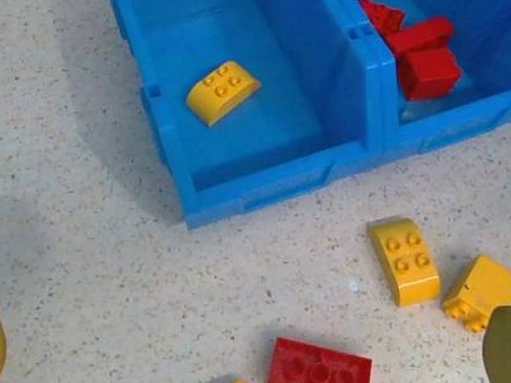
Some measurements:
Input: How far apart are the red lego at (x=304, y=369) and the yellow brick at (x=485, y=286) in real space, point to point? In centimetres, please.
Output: 13.7 centimetres or so.
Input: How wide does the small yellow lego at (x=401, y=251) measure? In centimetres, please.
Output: Around 3.6 centimetres, I'd say.
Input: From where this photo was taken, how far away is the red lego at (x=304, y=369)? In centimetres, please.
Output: The depth is 31.4 centimetres.
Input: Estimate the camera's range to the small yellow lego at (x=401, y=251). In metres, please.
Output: Its depth is about 0.356 metres.
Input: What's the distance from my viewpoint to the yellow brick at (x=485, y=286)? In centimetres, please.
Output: 33.0 centimetres or so.
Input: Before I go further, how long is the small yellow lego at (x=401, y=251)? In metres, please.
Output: Maybe 0.060 metres.
